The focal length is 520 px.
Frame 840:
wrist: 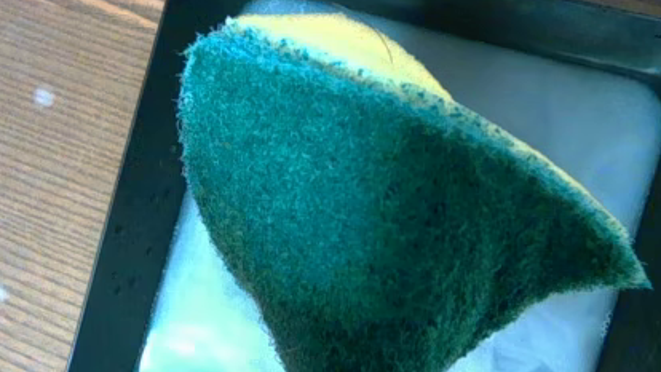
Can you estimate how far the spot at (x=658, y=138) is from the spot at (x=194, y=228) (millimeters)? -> 182 millimetres
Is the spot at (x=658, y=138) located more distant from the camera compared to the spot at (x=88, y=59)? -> No
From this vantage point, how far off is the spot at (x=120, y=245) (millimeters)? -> 187 millimetres
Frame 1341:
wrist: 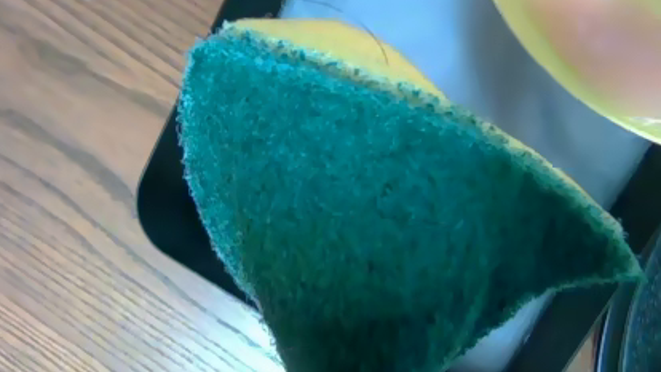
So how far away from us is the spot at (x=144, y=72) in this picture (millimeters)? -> 266 millimetres
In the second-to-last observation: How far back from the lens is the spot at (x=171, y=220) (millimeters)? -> 213 millimetres
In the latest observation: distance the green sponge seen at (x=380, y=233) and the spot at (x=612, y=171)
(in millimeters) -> 191 millimetres
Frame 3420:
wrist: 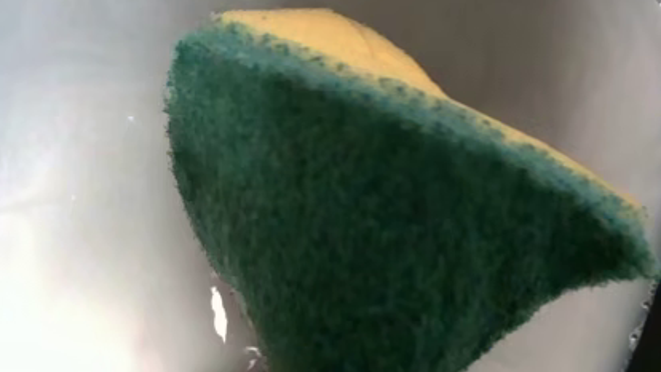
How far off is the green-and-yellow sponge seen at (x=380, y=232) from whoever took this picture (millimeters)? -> 62 millimetres
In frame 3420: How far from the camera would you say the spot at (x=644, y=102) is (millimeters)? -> 118 millimetres
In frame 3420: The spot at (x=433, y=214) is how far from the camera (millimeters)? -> 62 millimetres
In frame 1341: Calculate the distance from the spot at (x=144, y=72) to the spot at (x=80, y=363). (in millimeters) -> 162 millimetres
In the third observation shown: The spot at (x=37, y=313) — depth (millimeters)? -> 125 millimetres
